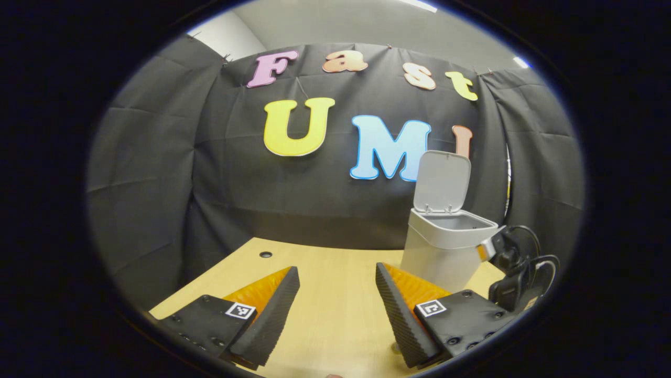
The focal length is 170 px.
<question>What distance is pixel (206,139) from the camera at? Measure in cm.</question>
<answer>Roughly 66.0 cm</answer>
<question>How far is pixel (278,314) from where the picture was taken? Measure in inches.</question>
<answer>Roughly 2.9 in</answer>
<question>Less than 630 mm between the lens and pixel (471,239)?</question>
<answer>Yes</answer>
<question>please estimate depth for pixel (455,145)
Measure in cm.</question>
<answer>Roughly 65.3 cm</answer>
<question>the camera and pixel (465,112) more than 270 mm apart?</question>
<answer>Yes</answer>
